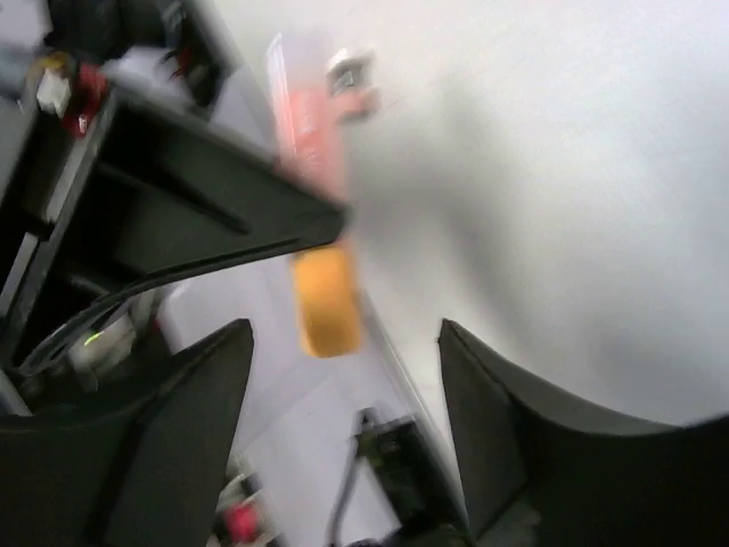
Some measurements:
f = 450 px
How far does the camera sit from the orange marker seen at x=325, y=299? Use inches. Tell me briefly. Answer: The distance between the lens and the orange marker seen at x=325, y=299 is 6.4 in.
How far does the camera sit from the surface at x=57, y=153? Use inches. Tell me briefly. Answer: The distance between the lens and the surface at x=57, y=153 is 5.1 in.
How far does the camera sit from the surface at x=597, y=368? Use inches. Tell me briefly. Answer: The distance between the lens and the surface at x=597, y=368 is 9.7 in.
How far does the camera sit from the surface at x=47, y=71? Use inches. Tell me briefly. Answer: The distance between the lens and the surface at x=47, y=71 is 4.7 in.
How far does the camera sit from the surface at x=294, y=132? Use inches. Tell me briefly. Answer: The distance between the lens and the surface at x=294, y=132 is 6.0 in.
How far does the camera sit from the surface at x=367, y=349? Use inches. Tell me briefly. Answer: The distance between the lens and the surface at x=367, y=349 is 16.1 in.
